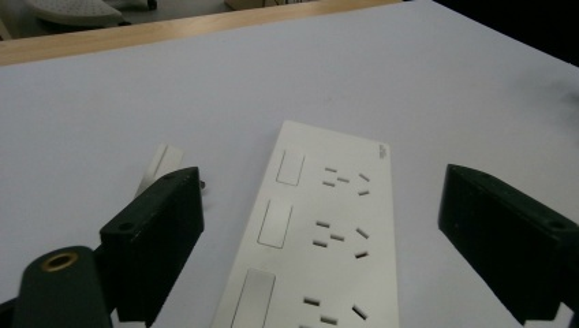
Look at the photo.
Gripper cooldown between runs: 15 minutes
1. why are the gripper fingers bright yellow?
They aren't yellow, the fingers in view are black.
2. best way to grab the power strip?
Grip it across its narrow sides and keep the fingertips out of the socket slots.
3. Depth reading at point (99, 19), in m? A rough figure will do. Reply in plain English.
The camera depth at point (99, 19) is 1.45 meters.
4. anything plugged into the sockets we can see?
no, they're empty
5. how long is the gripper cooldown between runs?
The cooldown is 15 minutes.
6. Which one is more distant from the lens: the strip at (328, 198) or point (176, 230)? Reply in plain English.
Of the strip at (328, 198) and point (176, 230), the more remote from the camera is the strip at (328, 198).
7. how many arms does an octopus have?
eight
